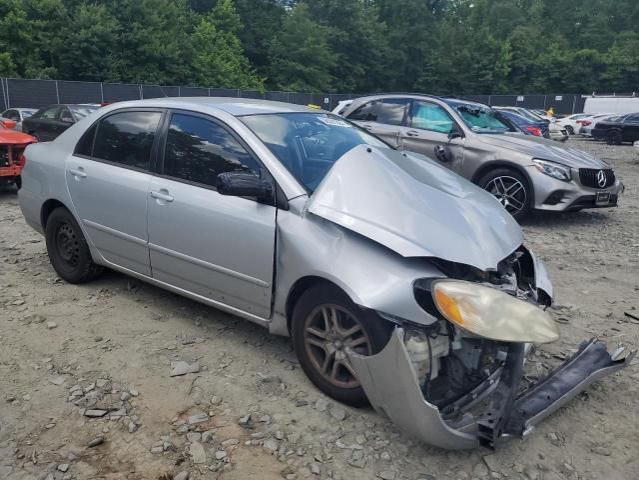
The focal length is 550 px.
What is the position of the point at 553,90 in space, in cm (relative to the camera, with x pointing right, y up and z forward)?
(2411, 1537, 5662)

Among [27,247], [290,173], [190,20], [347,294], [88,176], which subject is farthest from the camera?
[190,20]

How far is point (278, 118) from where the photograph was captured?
150 inches

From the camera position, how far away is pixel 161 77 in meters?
37.2

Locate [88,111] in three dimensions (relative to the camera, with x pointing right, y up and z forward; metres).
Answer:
(-5.94, 3.30, 14.13)

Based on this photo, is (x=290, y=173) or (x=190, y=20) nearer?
(x=290, y=173)

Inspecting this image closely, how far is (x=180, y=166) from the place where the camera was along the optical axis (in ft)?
12.4

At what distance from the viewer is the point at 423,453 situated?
268 cm

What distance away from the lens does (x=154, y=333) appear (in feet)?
12.8

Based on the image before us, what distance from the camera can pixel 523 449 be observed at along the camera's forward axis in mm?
2709

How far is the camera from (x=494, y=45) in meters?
56.9

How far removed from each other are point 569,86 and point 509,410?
60.9m

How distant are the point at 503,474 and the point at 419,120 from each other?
6.32 meters

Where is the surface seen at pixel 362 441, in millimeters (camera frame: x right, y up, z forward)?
(218, -1011, 2764)

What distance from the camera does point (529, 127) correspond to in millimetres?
15250

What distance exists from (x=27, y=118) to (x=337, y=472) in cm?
1586

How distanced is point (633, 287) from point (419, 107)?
423cm

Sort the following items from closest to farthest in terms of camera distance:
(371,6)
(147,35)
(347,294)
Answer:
(347,294), (147,35), (371,6)

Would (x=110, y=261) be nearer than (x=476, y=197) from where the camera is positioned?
No

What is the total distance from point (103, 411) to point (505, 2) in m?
78.0

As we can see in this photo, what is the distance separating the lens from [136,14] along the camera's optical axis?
36.2 metres

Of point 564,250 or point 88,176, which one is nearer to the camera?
point 88,176

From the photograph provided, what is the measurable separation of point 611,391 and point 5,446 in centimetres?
331
